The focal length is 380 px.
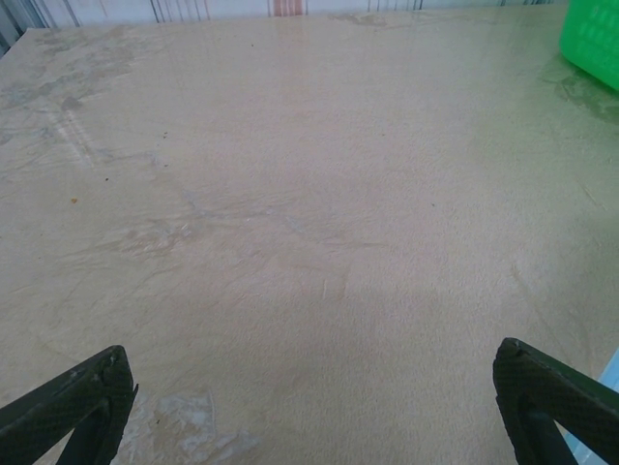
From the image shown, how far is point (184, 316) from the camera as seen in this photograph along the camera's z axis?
0.172 meters

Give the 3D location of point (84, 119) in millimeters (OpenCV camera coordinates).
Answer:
(-160, -80, 270)

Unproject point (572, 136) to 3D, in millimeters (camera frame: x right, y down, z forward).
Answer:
(170, -60, 238)

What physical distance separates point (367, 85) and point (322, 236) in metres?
0.146

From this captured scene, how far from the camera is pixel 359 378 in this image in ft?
0.499

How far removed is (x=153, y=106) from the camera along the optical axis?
278 mm

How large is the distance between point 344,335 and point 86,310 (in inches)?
4.75

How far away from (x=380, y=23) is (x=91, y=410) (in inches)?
14.59

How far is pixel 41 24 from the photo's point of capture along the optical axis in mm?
395

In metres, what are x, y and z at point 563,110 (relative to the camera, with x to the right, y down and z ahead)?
(0.177, -0.081, 0.255)

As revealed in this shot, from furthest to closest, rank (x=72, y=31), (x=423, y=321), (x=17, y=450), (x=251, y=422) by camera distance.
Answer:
(x=72, y=31)
(x=423, y=321)
(x=251, y=422)
(x=17, y=450)

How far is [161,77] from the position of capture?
0.303 m

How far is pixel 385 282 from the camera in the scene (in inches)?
7.03

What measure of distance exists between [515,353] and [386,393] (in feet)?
0.246

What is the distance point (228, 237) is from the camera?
19.9 centimetres

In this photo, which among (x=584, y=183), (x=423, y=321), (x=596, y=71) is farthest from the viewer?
(x=596, y=71)

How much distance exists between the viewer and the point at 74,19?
1.301ft

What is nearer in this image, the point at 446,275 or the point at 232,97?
the point at 446,275

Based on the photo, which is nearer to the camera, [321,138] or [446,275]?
[446,275]

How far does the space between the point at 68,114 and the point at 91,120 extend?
0.022 metres

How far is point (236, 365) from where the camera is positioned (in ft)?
0.515

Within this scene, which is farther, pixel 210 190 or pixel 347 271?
pixel 210 190
